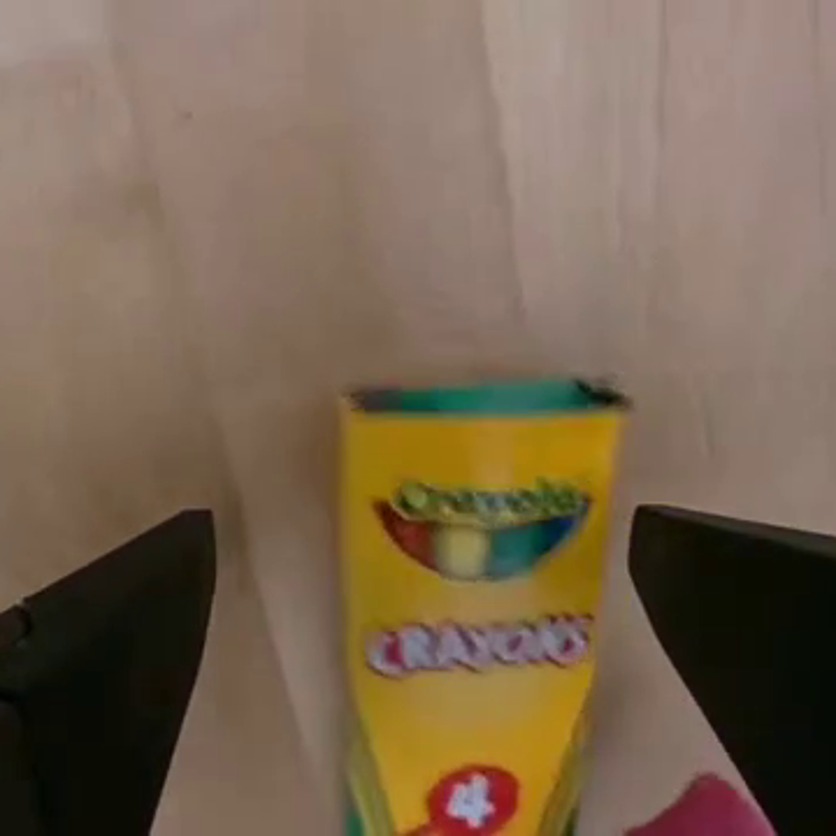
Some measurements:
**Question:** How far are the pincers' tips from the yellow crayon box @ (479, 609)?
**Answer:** 0.6 inches

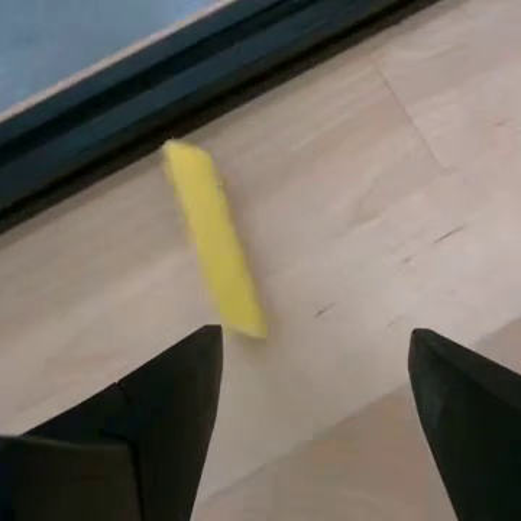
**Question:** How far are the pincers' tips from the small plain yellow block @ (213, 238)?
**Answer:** 2.0 inches

